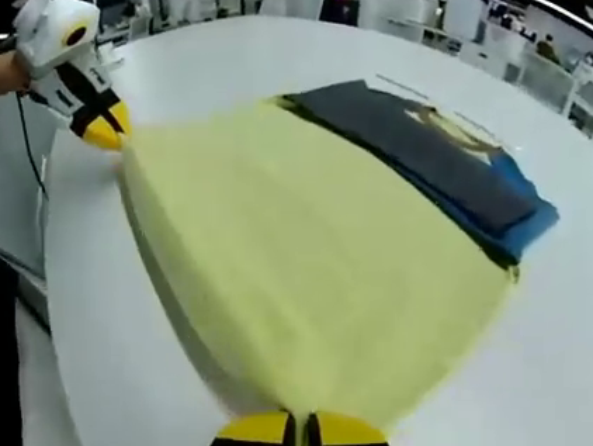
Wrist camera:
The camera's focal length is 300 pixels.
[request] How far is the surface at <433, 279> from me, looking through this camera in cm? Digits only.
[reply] 18.0
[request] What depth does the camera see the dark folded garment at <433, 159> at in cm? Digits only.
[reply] 28.1
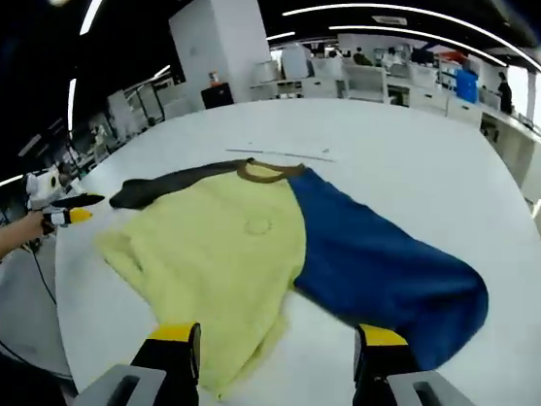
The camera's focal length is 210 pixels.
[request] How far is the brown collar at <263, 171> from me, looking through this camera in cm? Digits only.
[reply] 36.5
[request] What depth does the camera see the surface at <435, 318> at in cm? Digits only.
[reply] 11.4
